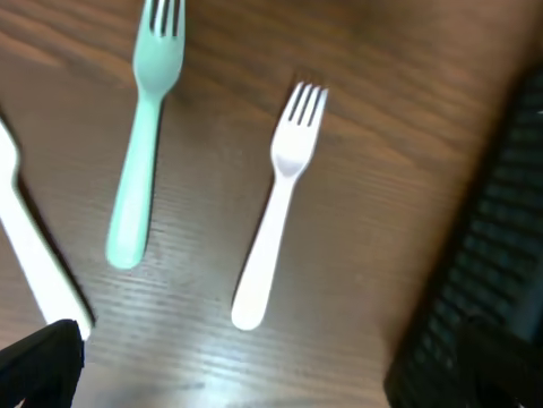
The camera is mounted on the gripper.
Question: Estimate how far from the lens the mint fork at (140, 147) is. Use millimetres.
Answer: The mint fork at (140, 147) appears at a camera distance of 211 millimetres.

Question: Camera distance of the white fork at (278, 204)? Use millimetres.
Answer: Looking through the camera, the white fork at (278, 204) is about 234 millimetres away.

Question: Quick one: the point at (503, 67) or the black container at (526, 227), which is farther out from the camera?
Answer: Between the black container at (526, 227) and the point at (503, 67), the one lying at greater depth is the point at (503, 67).

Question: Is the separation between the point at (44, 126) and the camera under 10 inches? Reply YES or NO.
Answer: YES

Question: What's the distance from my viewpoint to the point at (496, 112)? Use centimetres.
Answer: Looking through the camera, the point at (496, 112) is about 24.7 centimetres away.

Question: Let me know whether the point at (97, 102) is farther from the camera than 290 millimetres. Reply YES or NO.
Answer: NO

